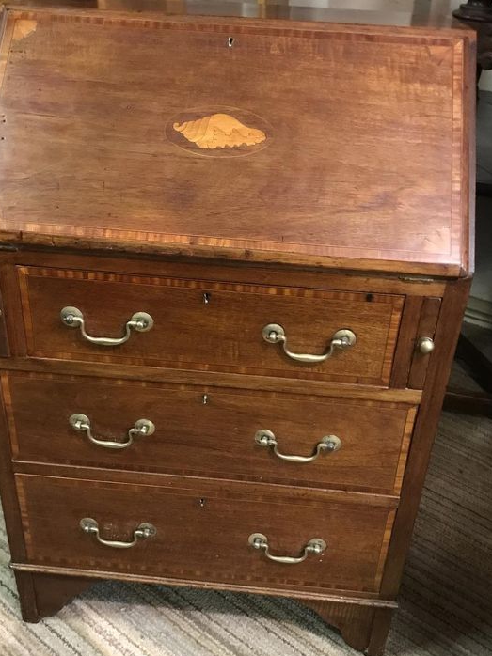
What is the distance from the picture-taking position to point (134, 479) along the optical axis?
43.8 inches

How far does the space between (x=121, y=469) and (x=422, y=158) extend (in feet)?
2.07

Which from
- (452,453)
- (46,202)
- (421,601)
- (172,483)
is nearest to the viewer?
(46,202)

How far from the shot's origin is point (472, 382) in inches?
78.7

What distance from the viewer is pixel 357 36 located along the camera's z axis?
3.19 ft

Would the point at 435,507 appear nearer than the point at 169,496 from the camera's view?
No

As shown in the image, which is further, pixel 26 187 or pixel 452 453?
pixel 452 453

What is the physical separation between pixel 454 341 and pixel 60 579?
0.79 metres

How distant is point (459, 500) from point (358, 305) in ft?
2.96

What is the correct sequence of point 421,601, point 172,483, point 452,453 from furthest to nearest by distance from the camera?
1. point 452,453
2. point 421,601
3. point 172,483

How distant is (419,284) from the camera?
34.8 inches

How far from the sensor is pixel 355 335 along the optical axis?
0.93 m

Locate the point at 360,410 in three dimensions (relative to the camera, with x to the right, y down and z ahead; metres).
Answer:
(0.16, 0.11, 1.00)

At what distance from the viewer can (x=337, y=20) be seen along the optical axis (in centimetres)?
103

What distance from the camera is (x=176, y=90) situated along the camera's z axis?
3.16 feet

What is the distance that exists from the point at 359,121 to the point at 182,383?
16.7 inches

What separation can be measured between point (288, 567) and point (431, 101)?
0.75m

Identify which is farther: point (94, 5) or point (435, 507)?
point (435, 507)

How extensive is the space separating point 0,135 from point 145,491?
0.56m

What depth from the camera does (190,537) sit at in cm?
117

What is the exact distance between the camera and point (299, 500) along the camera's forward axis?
1103 mm

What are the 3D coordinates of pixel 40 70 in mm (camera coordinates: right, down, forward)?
(-277, -348, 971)

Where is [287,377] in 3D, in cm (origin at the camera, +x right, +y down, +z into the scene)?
(6, 7, 98)
